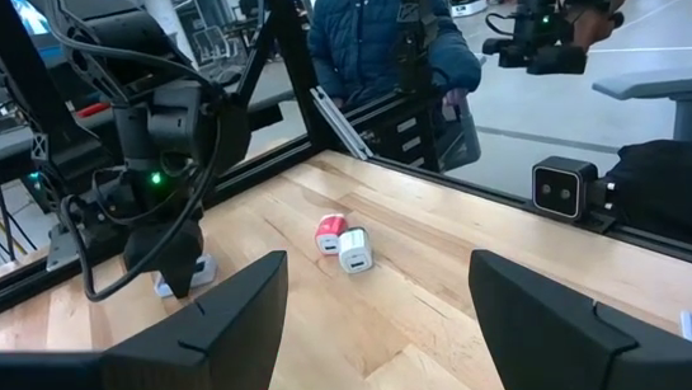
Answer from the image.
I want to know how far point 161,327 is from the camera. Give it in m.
0.064 meters, roughly.
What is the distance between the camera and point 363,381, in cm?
Somewhere near 28.1 centimeters.
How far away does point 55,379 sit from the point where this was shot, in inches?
That's 1.4 inches.
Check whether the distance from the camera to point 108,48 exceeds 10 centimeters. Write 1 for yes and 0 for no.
1
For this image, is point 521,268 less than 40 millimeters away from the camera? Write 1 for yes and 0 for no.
0
